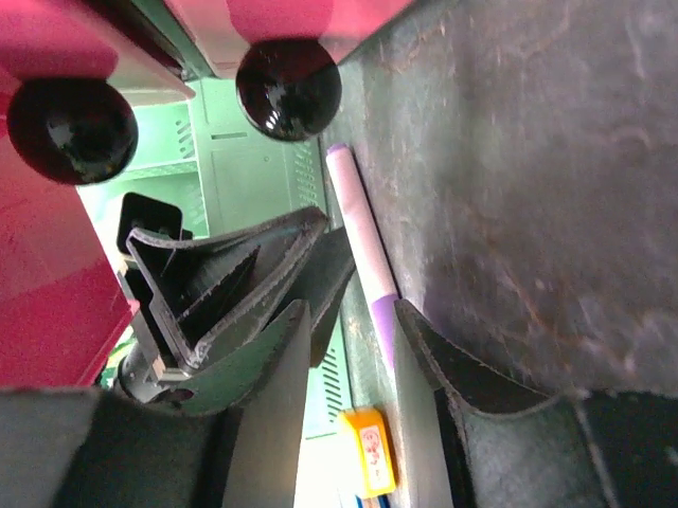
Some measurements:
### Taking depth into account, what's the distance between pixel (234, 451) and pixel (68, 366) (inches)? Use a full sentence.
The actual distance between pixel (234, 451) and pixel (68, 366) is close to 5.3 inches.

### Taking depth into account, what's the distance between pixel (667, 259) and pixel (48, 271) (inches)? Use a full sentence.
The actual distance between pixel (667, 259) and pixel (48, 271) is close to 7.0 inches.

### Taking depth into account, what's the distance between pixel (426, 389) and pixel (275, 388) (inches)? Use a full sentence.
The actual distance between pixel (426, 389) and pixel (275, 388) is close to 1.1 inches.

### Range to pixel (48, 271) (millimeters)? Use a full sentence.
From the lens, pixel (48, 271) is about 162 millimeters away.

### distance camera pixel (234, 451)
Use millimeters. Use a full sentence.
From the lens, pixel (234, 451) is about 58 millimeters away.

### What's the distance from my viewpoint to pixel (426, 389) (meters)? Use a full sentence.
The distance between the lens and pixel (426, 389) is 0.081 meters.

